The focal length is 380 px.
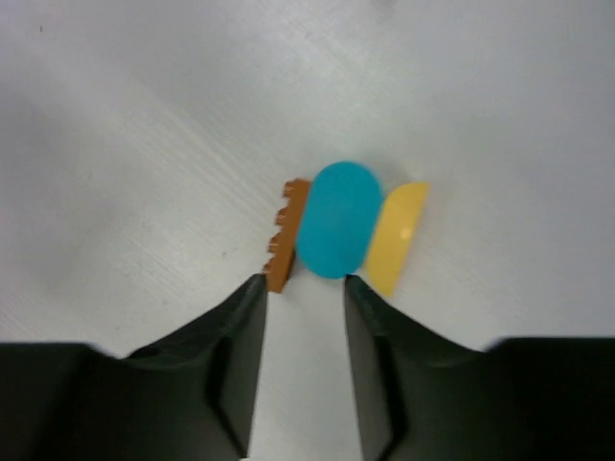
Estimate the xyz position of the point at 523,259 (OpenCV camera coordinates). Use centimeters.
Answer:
(12.8, 1.8, 21.9)

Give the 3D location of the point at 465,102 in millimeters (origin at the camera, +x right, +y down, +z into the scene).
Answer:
(91, -71, 211)

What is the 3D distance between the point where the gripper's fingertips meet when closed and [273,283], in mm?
59

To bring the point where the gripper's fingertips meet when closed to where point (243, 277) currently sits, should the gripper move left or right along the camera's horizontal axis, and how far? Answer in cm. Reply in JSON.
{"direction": "left", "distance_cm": 3.8}

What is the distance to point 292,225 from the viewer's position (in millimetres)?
200

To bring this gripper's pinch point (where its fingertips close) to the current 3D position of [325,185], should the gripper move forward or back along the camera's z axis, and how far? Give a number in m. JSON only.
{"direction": "forward", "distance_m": 0.047}

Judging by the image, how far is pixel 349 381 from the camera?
0.239 metres

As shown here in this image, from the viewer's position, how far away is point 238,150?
0.746 ft

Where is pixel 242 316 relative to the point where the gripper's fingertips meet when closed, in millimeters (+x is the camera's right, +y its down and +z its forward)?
(-16, 2, -50)

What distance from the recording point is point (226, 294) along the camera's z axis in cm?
24.0

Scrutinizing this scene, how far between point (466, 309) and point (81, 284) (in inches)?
9.73

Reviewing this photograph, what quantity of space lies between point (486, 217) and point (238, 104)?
0.159 m

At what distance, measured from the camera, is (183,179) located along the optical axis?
0.765 ft

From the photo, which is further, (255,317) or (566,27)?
(566,27)

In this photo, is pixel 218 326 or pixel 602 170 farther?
pixel 602 170

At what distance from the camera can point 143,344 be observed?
25.1cm

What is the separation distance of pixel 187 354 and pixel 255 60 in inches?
7.58

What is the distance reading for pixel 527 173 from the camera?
21.2 cm

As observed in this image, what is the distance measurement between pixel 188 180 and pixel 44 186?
0.322 feet

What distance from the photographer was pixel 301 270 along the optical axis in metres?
0.233

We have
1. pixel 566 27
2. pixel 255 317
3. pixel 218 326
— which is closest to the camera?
pixel 218 326

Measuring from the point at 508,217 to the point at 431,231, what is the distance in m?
0.044

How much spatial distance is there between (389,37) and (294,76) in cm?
5.7

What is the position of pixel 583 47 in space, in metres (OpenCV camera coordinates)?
(0.151, -0.098, 0.202)

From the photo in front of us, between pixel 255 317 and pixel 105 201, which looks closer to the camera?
pixel 255 317

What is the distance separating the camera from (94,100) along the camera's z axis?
23.3 centimetres

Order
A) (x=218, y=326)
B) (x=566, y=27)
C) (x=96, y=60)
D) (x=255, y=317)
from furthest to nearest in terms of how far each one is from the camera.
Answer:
(x=96, y=60)
(x=566, y=27)
(x=255, y=317)
(x=218, y=326)
